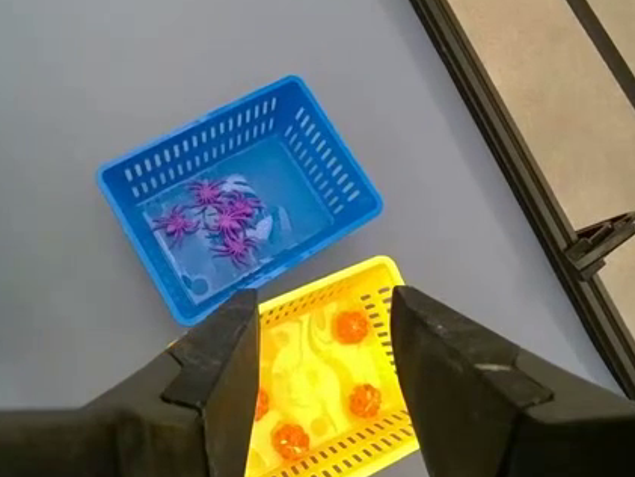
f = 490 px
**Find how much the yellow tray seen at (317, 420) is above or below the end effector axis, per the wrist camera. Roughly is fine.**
18 centimetres down

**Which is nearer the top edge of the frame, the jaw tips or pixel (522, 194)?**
Pixel (522, 194)

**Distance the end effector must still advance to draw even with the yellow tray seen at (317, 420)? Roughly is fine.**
Roughly 17 centimetres

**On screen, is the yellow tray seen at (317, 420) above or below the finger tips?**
Below

